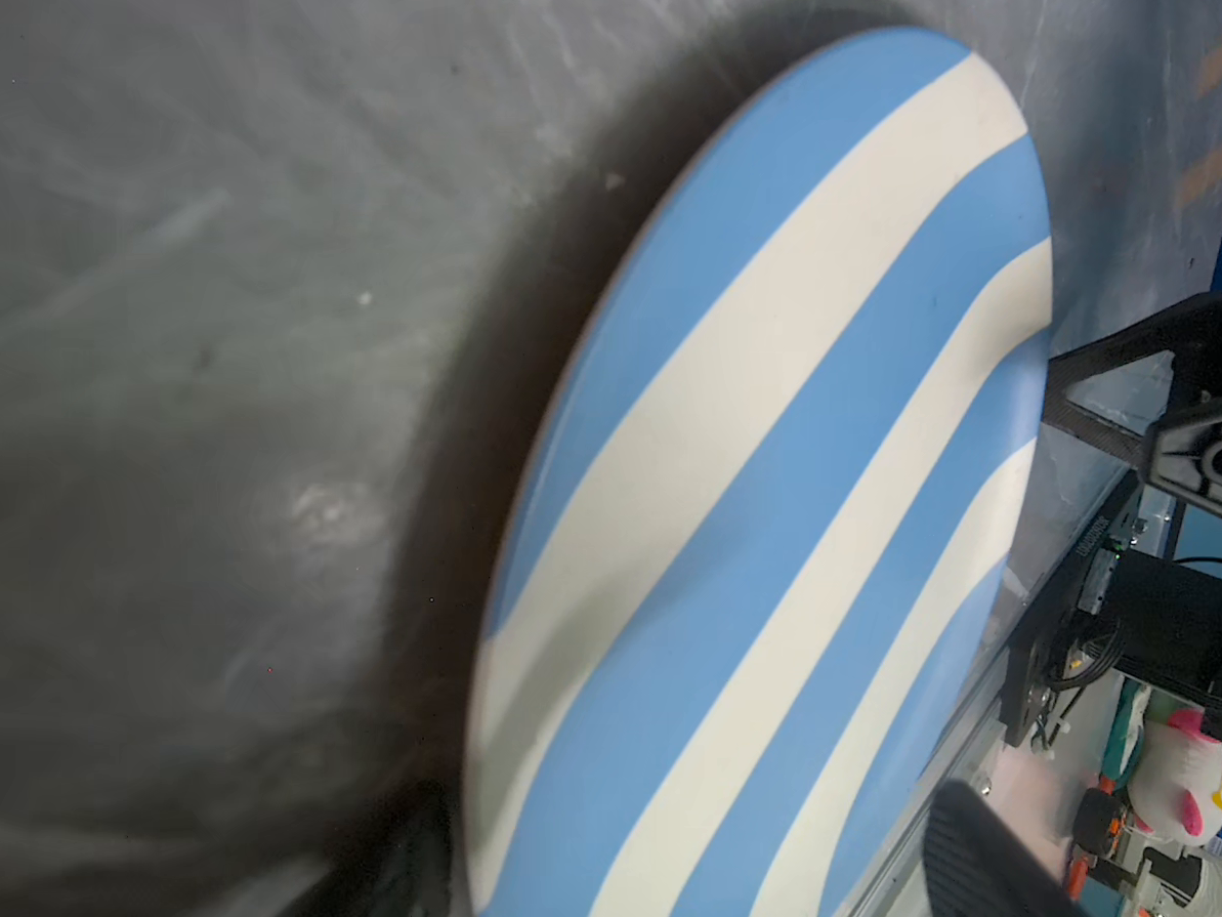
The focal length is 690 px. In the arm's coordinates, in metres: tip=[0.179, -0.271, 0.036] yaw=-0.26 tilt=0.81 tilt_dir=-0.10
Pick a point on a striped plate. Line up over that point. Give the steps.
Striped plate: pixel (774, 490)
Going straight down, the gripper lands at: (606, 759)
Offset right in the picture ≈ 0.041 m
Offset up in the picture ≈ 0.028 m
Picture right, in the arm's axes = (cos(yaw), sin(yaw)) = (cos(-0.26), sin(-0.26)) = (0.966, -0.257)
Picture up, in the arm's axes = (-sin(yaw), cos(yaw)) = (0.257, 0.966)
Move = offset right · picture right + offset up · picture up = 0.041 · (0.966, -0.257) + 0.028 · (0.257, 0.966) = (0.047, 0.017) m
Target = tip + move = (0.179, -0.271) + (0.047, 0.017) = (0.226, -0.254) m
Distance to move = √(0.047² + 0.017²) = 0.050 m
Already lined up (within 0.02 m)? 0.050 ≥ 0.02, so no
